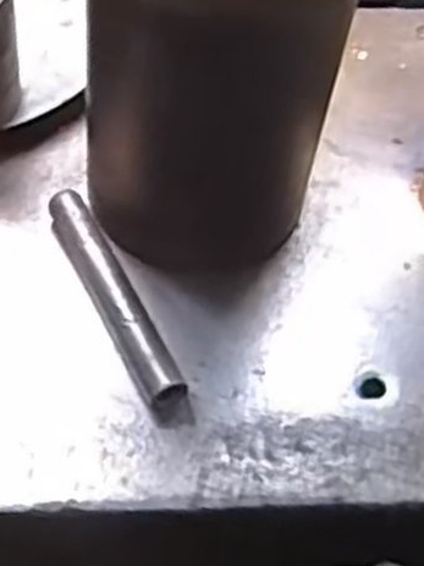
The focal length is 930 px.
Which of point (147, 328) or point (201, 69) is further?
point (147, 328)

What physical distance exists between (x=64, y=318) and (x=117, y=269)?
40mm

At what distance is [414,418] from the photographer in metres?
0.492

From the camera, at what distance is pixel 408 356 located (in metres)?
0.515

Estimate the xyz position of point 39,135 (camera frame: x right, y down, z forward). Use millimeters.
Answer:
(-108, -93, 573)

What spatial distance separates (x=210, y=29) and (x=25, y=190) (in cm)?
19.5

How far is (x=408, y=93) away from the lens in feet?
2.095

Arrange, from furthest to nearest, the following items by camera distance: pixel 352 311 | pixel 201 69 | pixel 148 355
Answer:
pixel 352 311 → pixel 148 355 → pixel 201 69

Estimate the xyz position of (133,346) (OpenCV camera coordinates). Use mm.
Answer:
(-40, 32, 476)

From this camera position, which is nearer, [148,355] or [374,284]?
[148,355]

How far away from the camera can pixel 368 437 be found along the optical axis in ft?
1.587

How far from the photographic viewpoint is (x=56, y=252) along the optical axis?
0.532 m

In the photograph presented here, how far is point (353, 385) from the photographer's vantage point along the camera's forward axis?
50.2cm

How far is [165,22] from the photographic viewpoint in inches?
16.07

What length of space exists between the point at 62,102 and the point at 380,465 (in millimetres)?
285

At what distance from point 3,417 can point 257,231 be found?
0.169 meters

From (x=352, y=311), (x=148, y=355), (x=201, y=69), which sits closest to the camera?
(x=201, y=69)

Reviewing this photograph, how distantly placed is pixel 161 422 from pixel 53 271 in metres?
0.112

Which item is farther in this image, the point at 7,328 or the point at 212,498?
the point at 7,328

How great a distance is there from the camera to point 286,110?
451 millimetres

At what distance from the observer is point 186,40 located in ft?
1.360

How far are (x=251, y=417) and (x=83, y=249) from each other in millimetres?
128

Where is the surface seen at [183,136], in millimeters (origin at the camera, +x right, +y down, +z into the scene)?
(-14, -74, 464)
